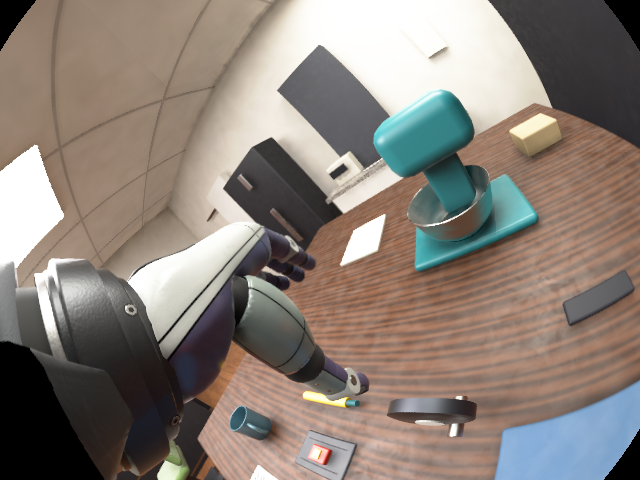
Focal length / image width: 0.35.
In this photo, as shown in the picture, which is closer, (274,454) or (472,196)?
(274,454)

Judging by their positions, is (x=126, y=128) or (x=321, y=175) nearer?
(x=126, y=128)

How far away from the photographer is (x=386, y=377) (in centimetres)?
41.4

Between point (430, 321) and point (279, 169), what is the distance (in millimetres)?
2057

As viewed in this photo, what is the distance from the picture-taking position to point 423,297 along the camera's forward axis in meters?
0.52

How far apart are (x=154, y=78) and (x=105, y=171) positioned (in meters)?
1.17

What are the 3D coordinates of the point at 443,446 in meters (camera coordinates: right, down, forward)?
(0.200, 0.334, 0.211)

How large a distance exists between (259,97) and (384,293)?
8.283ft

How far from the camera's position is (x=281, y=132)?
93.84 inches

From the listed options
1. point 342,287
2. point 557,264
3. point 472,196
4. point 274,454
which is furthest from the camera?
point 342,287

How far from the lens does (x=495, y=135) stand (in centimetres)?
75.5

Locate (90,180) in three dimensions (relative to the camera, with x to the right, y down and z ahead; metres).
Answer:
(-2.433, -0.631, 1.412)

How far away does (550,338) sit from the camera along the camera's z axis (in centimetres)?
20.2

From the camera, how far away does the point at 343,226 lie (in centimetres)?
136.3

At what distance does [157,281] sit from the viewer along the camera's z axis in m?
0.05

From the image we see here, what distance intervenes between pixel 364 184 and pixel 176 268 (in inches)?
82.60

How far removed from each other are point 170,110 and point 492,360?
3.10 m

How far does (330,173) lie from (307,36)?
4.900 ft

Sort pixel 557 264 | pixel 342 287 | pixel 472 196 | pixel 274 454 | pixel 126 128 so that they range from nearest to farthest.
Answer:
pixel 557 264 < pixel 274 454 < pixel 472 196 < pixel 342 287 < pixel 126 128

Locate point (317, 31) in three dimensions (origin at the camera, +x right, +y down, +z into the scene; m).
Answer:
(-0.024, -2.022, 1.504)

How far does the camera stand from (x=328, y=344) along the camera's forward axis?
2.109 ft

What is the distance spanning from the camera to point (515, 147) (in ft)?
1.93

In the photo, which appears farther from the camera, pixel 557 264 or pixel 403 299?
pixel 403 299
